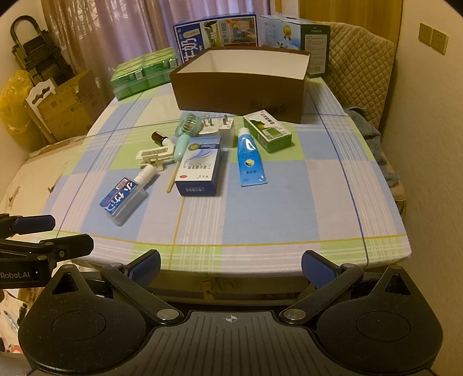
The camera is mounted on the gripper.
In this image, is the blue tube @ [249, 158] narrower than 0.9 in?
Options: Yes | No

No

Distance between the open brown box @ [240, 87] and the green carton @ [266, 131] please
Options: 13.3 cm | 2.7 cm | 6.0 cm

13.3 cm

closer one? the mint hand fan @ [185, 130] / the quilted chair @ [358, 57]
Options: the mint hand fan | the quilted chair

the mint hand fan

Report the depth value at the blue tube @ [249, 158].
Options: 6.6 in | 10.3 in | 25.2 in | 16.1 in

16.1 in

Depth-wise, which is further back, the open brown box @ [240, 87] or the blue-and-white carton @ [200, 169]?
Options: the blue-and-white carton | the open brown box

the open brown box

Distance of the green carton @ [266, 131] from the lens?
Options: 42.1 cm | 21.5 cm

42.1 cm

